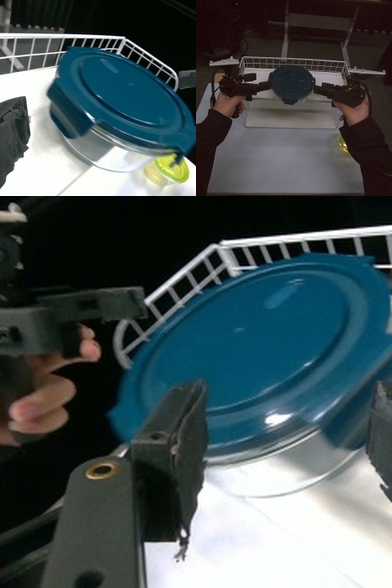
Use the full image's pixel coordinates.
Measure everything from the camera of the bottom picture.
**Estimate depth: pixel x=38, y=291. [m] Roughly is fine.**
about 0.29 m

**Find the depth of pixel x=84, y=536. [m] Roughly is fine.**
about 0.06 m

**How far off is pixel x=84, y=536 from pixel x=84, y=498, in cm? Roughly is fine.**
about 1 cm

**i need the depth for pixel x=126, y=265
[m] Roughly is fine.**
about 1.15 m

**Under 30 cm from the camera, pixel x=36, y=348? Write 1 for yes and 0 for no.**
1

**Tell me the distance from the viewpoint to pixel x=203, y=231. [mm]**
about 1272 mm

